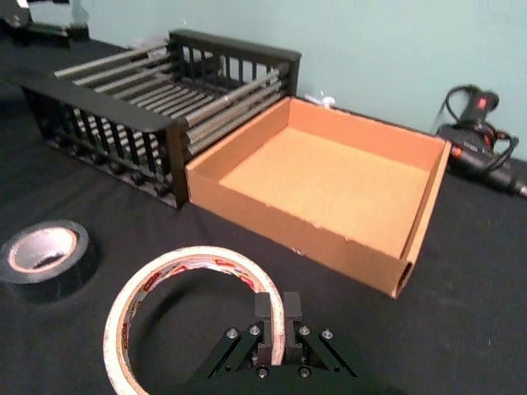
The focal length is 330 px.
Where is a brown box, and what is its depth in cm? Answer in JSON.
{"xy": [339, 185], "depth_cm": 33.9}
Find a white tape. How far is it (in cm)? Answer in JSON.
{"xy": [215, 258], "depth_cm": 19.4}
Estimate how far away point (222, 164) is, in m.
0.332
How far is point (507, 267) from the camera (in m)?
0.261
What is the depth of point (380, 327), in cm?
21.7
